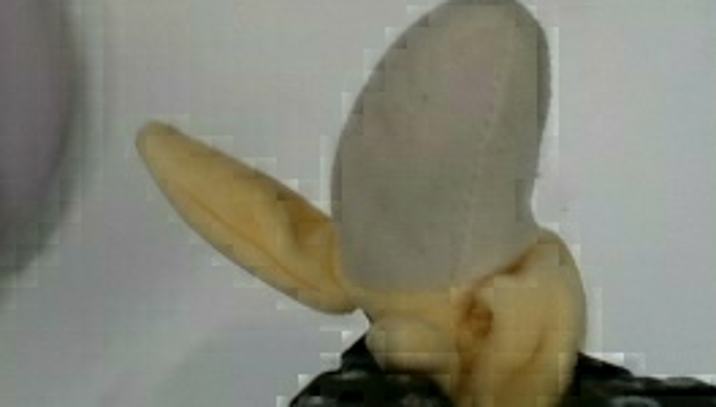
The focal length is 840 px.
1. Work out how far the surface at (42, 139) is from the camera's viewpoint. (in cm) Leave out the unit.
39.2
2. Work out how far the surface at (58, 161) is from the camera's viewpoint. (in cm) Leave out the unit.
39.4
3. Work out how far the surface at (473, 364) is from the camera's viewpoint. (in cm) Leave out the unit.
16.4
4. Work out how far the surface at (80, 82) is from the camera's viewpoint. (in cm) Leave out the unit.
39.2
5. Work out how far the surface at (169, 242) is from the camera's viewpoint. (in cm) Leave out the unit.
39.5
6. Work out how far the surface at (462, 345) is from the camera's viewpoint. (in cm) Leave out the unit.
16.6
